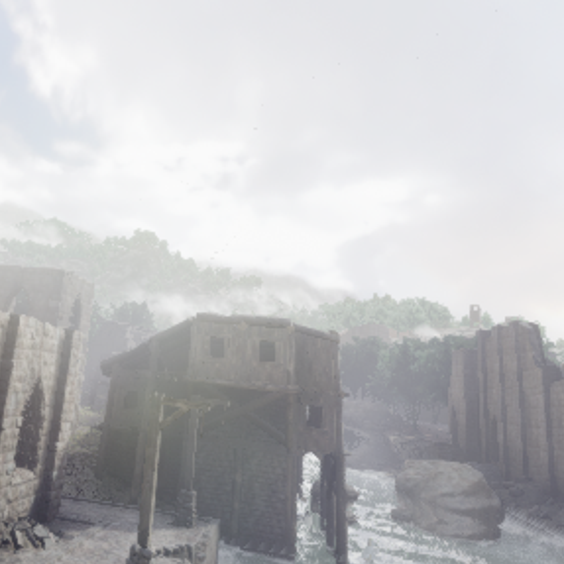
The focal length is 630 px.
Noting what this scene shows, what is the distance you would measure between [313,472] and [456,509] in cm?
1616

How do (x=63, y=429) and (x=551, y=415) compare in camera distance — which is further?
(x=551, y=415)

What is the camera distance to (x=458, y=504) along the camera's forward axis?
4729 cm

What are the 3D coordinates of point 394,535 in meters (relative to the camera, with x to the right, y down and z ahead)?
(5.68, 14.28, 40.99)

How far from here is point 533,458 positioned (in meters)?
55.9

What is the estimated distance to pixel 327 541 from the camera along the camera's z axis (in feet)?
118

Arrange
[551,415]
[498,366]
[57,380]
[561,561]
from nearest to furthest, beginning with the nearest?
1. [57,380]
2. [561,561]
3. [551,415]
4. [498,366]

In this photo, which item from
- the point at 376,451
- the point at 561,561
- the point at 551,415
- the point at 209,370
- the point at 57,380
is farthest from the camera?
the point at 376,451

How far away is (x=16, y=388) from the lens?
18645 millimetres

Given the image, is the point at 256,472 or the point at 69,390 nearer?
the point at 69,390

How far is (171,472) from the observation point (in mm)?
36046

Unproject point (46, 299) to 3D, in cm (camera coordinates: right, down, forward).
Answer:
(-1589, 129, 4016)

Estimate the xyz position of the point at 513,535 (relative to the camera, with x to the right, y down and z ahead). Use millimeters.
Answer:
(13265, 15102, 45212)

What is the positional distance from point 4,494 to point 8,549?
151 cm

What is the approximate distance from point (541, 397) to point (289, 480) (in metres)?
28.5

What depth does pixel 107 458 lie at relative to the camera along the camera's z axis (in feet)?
118

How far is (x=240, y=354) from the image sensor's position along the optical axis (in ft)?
99.9

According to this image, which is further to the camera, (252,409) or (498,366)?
(498,366)

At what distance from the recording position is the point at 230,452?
31.7 meters

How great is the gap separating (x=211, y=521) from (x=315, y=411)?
51.2ft

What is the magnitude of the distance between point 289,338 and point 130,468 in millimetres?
12881

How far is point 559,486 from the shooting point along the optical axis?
51391 millimetres

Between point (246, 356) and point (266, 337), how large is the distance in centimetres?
130
